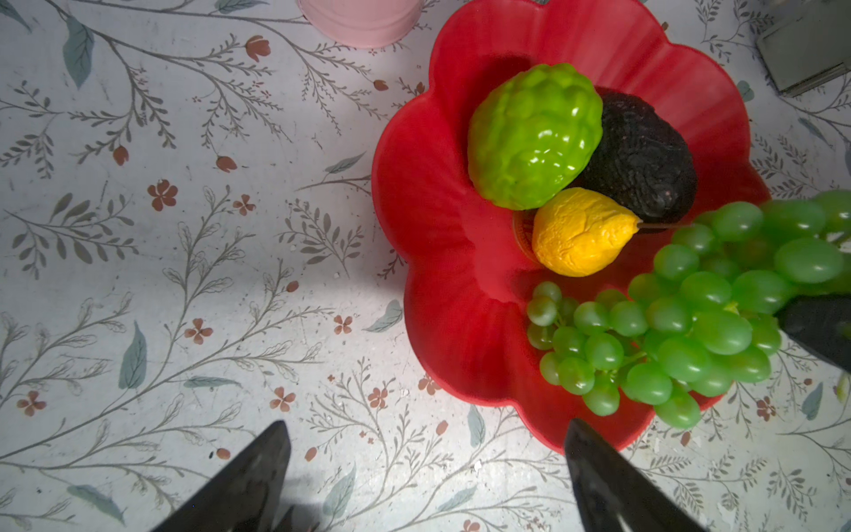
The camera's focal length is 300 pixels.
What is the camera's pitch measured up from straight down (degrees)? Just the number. 10
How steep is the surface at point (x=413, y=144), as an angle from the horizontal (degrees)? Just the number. 50
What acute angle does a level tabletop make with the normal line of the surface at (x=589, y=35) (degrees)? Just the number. 38
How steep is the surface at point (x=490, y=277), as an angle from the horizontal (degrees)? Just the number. 1
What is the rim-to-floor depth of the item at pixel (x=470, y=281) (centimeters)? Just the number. 4.9
